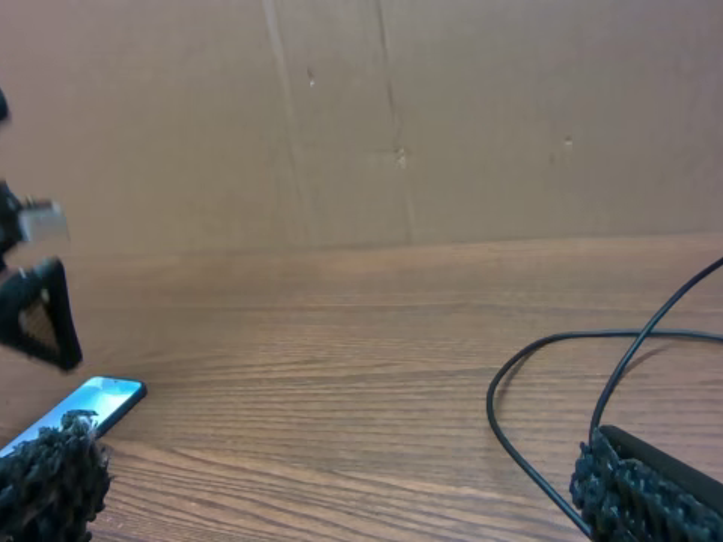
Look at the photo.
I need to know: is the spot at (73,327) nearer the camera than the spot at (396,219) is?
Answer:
yes
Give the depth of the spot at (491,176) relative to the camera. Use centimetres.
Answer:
around 58.6 centimetres
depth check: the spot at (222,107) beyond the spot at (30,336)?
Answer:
yes
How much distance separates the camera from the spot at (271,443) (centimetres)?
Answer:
around 36.4 centimetres
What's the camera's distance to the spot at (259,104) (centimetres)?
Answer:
around 63.9 centimetres
